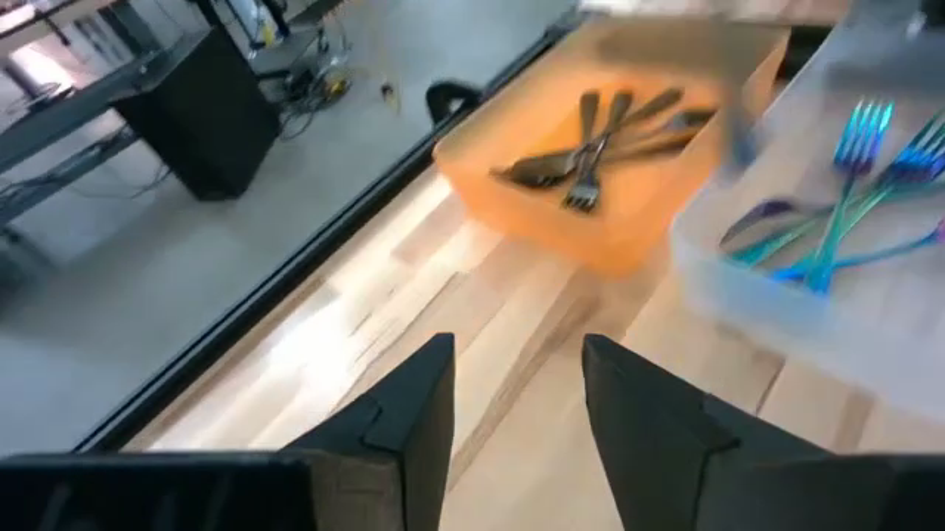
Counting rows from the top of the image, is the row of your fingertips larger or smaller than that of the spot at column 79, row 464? Smaller
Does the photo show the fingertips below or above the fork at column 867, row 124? Below
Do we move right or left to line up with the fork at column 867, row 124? Right
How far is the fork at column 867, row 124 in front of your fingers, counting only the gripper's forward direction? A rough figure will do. 10 in
